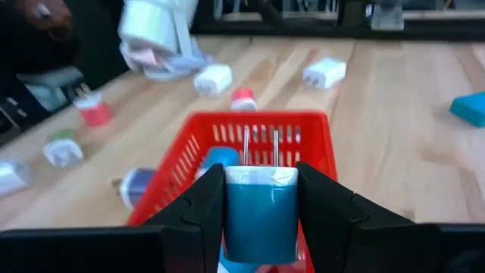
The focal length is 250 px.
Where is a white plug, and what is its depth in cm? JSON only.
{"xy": [323, 73], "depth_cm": 31.7}
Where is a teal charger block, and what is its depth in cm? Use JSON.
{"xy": [467, 108], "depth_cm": 24.3}
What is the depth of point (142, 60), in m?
0.385
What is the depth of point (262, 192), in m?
0.091
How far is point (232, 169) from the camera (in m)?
0.095
